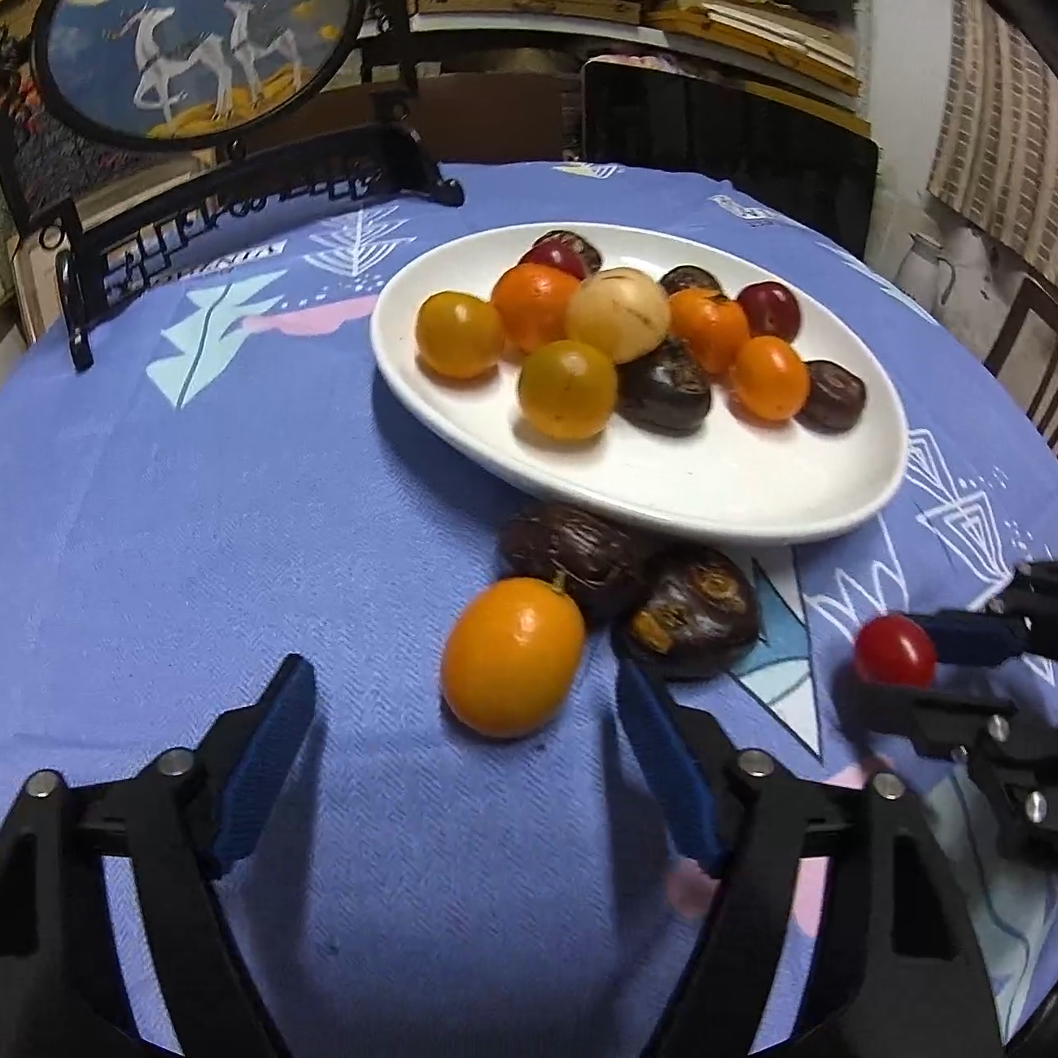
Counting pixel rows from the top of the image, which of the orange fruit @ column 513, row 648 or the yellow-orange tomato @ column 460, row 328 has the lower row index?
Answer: The yellow-orange tomato
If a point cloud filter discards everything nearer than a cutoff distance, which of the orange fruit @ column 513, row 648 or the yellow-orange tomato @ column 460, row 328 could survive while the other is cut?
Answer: The yellow-orange tomato
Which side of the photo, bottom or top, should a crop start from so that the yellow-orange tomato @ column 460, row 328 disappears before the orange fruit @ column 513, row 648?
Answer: Top
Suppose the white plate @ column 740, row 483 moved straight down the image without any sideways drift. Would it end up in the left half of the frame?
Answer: No
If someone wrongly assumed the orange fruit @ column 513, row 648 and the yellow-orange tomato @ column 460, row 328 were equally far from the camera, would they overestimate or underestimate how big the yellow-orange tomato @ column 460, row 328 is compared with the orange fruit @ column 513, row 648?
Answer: Underestimate
